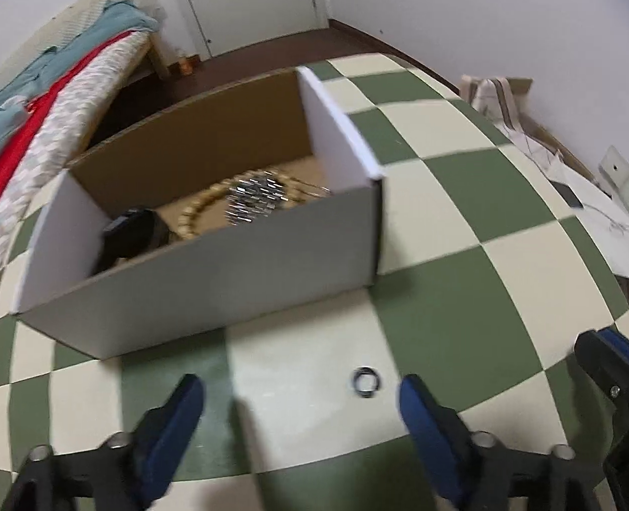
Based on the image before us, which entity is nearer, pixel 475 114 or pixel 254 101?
pixel 254 101

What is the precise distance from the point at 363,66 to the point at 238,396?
1.157ft

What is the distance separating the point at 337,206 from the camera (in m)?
0.101

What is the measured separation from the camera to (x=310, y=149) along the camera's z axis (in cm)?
21.1

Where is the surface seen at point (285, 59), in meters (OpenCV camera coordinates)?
(-0.141, -1.097, 1.447)

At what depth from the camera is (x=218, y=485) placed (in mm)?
105

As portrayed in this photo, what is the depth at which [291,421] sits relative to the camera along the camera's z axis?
0.120 metres

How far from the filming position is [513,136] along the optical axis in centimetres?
57.8

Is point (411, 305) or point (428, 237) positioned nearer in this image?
point (411, 305)

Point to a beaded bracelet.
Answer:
(198, 210)

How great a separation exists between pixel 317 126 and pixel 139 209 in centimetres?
11.8

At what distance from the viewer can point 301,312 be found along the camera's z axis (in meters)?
0.150

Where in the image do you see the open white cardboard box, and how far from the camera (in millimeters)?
[218, 255], 105 millimeters

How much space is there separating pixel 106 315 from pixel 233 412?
7.5 centimetres

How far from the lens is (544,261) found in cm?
14.6

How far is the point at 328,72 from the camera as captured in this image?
0.304m

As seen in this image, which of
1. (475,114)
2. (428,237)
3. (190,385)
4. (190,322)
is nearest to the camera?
(190,385)

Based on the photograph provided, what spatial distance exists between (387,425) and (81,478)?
11.6 centimetres

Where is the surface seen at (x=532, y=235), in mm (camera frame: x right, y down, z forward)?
(136, -17, 157)
